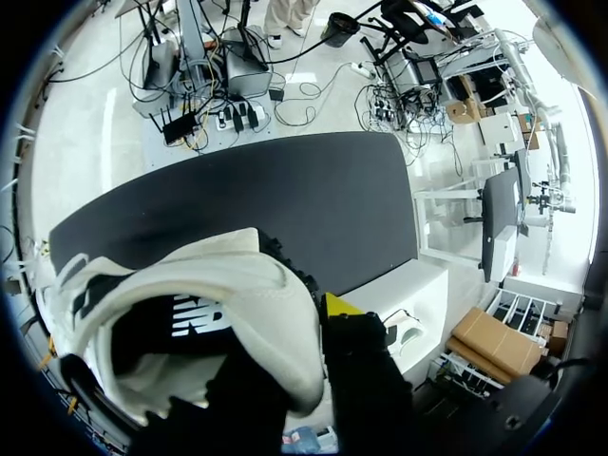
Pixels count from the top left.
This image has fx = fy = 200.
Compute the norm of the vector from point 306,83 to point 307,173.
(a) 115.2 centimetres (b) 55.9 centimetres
a
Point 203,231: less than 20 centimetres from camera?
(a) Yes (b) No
b
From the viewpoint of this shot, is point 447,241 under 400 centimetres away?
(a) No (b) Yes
b
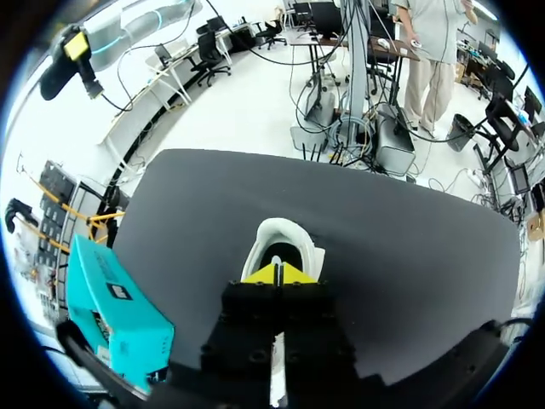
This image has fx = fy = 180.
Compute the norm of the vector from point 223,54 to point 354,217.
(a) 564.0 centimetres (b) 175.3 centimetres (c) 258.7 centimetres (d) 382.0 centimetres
d
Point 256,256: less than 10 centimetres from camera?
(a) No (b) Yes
a
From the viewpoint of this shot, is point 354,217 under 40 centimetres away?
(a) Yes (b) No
a
